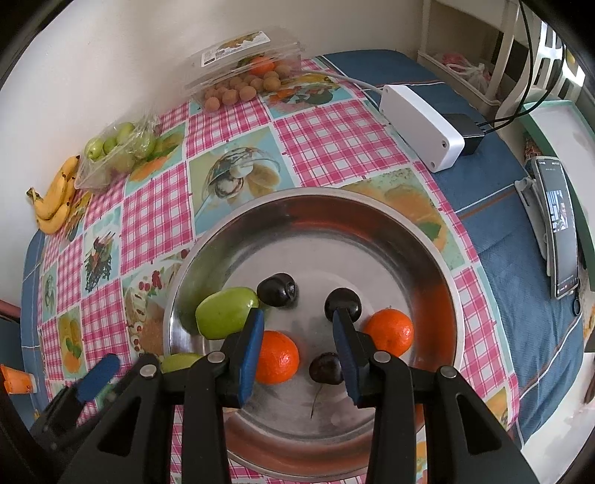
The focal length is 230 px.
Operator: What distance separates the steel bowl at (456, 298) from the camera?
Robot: Somewhere near 13 cm.
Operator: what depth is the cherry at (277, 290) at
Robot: 16 cm or so.
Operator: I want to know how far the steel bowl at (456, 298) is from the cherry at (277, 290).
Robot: ~13 cm
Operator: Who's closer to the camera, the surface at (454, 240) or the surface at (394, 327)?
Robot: The surface at (394, 327) is nearer the lens.
